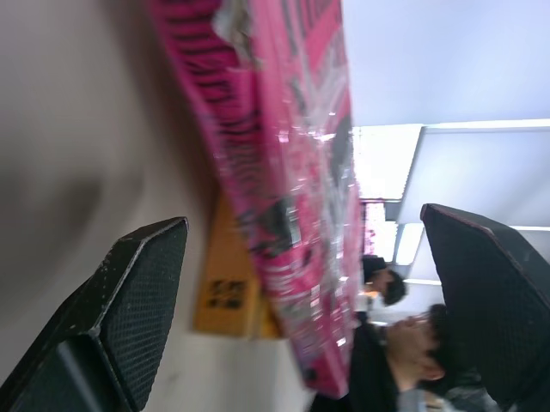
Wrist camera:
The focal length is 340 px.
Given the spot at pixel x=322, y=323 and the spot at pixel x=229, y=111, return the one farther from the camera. the spot at pixel x=322, y=323
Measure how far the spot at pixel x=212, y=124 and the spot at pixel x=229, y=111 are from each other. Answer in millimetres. roughly 7 mm
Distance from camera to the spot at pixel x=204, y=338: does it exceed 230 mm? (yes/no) no
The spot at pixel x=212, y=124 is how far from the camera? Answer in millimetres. roughly 88 mm
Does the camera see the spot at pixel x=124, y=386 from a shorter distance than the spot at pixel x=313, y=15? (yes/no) yes
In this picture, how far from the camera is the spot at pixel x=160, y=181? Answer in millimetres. roughly 116 mm
